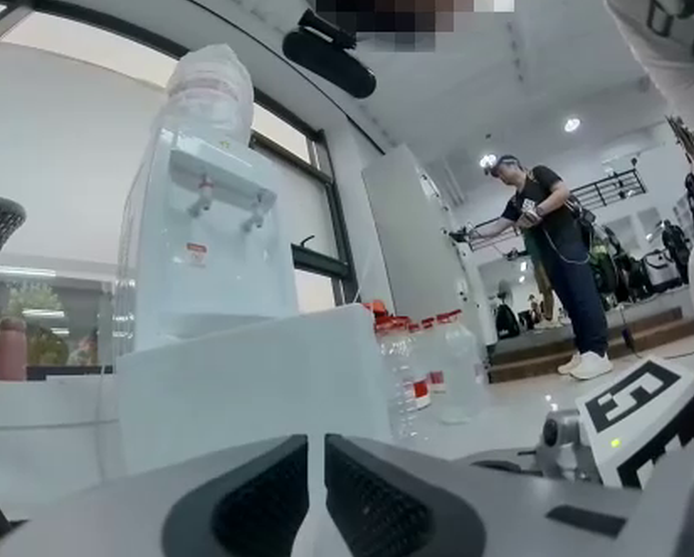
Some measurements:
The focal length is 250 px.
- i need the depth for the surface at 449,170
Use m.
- 5.881 m
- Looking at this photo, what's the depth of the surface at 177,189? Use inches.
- 14.9 in
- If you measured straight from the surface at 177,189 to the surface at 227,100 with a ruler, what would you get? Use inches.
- 14.8 in
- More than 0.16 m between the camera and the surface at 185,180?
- yes
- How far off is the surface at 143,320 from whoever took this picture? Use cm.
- 24.8 cm
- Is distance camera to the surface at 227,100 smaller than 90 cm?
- yes
